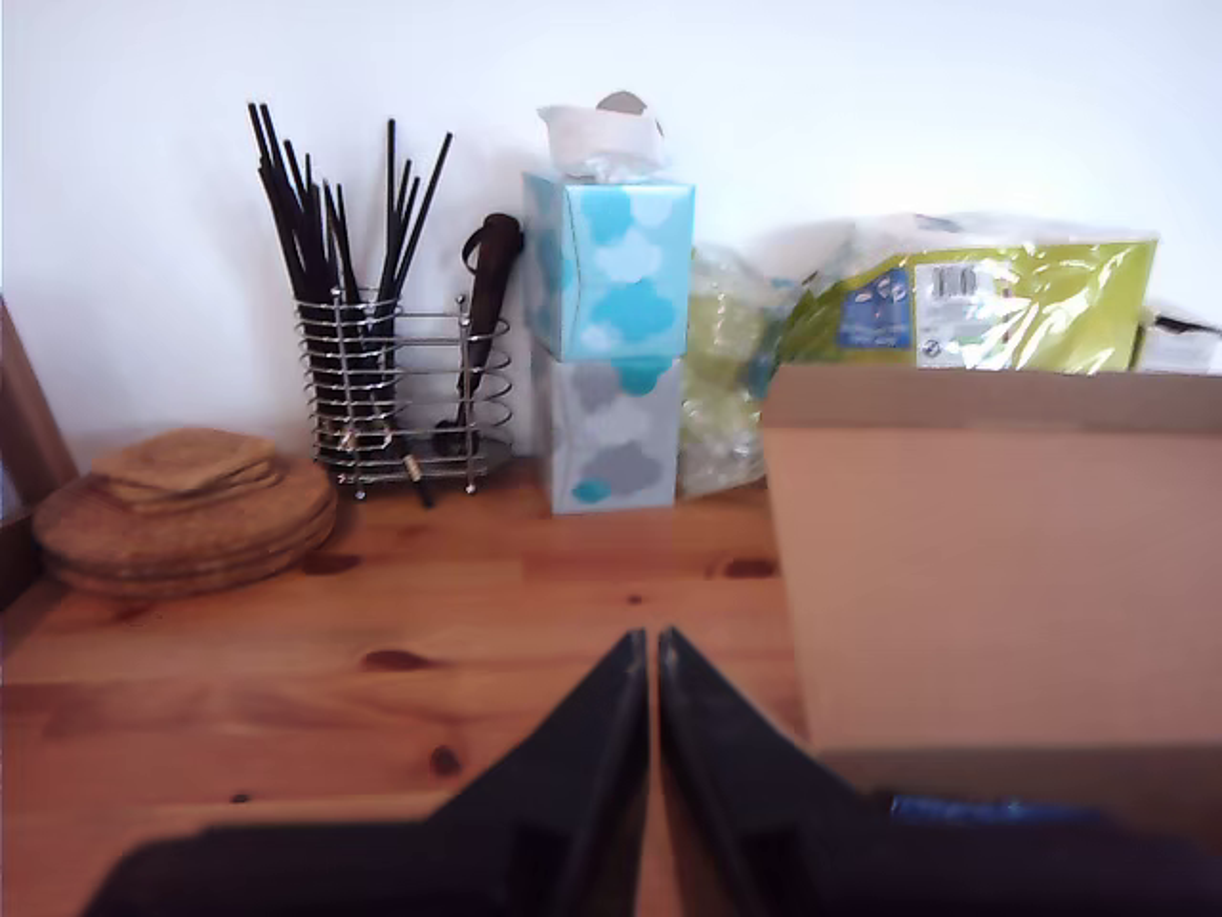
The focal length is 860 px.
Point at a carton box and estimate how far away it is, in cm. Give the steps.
Location: (608, 247)
Edges: (600, 358), (610, 186)
Span in the image = sqrt((610 - 600)^2 + (358 - 186)^2) = 172 px
Actual span ≈ 11.7 cm
Depth = focal length * actual span / span in the image = 860 * 11.7 / 172 = 58.5 cm
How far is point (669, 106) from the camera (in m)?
0.660
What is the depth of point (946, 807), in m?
0.278
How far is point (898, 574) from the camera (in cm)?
31.4
